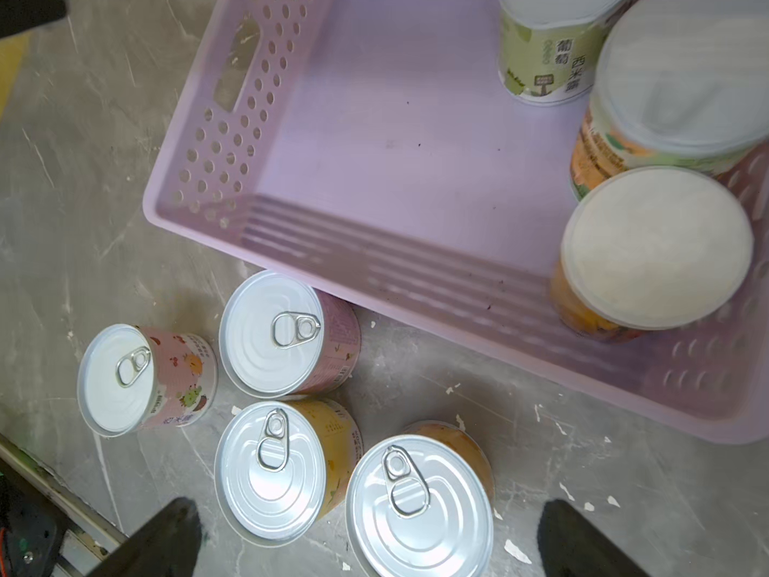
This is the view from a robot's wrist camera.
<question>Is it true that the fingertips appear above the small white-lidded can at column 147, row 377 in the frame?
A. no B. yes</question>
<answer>A. no</answer>
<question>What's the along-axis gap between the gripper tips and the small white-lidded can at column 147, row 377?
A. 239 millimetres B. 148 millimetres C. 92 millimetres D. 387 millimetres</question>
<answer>B. 148 millimetres</answer>
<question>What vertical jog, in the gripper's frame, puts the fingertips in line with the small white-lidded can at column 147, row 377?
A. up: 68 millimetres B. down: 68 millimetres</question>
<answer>B. down: 68 millimetres</answer>
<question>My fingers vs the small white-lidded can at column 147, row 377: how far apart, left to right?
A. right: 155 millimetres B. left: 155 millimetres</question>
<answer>B. left: 155 millimetres</answer>
